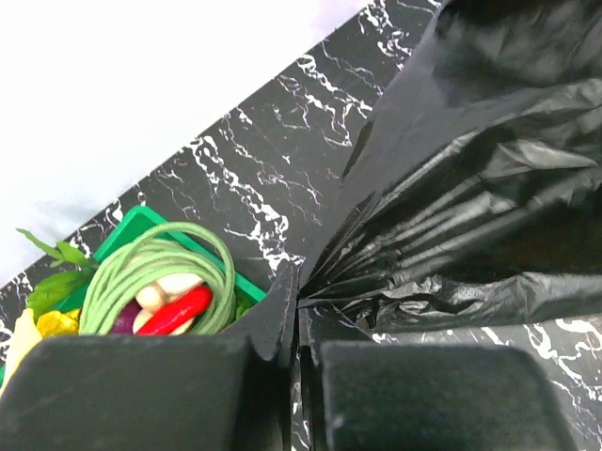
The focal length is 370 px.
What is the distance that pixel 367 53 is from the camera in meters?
0.568

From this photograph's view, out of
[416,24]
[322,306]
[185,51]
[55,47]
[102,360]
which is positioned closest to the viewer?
[102,360]

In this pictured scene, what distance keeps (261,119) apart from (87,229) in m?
0.314

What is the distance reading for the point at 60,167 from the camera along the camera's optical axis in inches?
18.23

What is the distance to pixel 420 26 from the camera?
0.566 meters

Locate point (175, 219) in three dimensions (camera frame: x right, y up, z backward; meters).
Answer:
(-0.185, 0.014, -0.534)

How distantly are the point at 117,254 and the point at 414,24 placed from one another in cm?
54.6

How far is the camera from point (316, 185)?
51.3 centimetres

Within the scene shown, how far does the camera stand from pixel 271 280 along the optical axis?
48.2cm

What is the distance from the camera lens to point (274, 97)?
1.874 feet

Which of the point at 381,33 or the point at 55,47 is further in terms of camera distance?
the point at 381,33

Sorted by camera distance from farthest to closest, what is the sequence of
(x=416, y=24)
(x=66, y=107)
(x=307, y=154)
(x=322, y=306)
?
(x=416, y=24), (x=307, y=154), (x=66, y=107), (x=322, y=306)

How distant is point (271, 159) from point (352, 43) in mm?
232

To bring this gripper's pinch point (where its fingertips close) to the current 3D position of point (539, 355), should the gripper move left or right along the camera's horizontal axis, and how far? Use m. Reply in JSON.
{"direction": "right", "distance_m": 0.267}

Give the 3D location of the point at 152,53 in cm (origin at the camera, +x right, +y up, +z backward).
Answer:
(-17.7, 20.8, -43.0)

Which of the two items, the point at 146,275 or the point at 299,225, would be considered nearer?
the point at 146,275

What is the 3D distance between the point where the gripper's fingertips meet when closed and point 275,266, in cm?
34.1

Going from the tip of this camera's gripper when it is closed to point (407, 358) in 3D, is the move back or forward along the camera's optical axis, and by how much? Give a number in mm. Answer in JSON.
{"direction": "back", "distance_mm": 117}

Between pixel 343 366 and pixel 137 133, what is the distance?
21.28 inches

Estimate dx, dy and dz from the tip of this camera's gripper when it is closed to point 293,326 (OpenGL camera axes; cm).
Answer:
(0.0, -0.4, 6.1)

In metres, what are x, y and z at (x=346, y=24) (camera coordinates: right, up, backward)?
(0.072, 0.332, -0.592)

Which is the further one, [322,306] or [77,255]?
[77,255]

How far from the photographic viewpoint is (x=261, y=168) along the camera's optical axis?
1.759 feet

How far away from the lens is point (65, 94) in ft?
1.312

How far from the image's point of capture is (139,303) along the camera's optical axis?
0.426 m

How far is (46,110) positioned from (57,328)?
0.258 m
